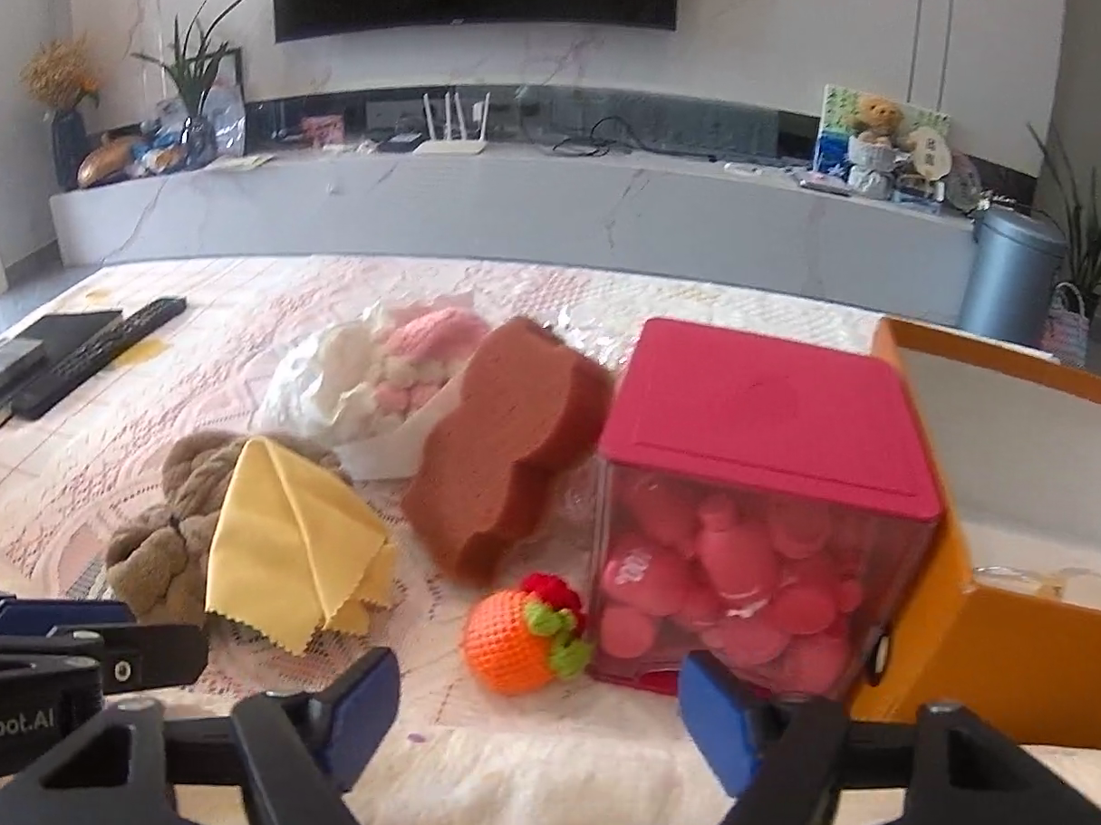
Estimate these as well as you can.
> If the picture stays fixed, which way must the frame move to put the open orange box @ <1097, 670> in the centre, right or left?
right
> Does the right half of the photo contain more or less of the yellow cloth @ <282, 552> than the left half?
less
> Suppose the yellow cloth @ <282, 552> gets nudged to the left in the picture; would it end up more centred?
no
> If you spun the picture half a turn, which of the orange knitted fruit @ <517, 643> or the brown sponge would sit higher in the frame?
the orange knitted fruit
